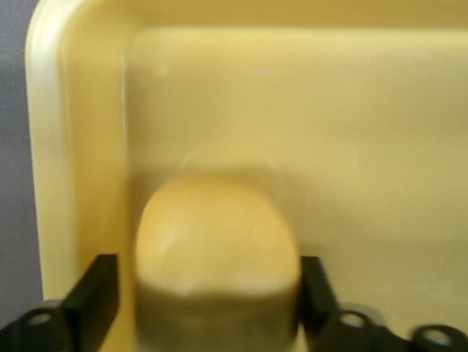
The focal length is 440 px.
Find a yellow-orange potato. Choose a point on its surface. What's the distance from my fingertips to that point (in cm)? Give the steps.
Where the fingertips would meet: pixel (208, 294), depth ≈ 16.4 cm
Yellow-orange potato: pixel (216, 272), depth ≈ 13.8 cm
Ahead = object depth − fingertip depth = 13.8 − 16.4 = -2.6 cm
Right of the fingertips ≈ 0.4 cm
Down from the fingertips ≈ -1.7 cm
Straight-line distance = √(ahead² + right² + down²) = √((-2.6)² + 0.4² + (-1.7)²) = 3.1 cm
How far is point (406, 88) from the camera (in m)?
0.165
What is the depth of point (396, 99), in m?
0.166
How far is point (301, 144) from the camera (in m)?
0.173
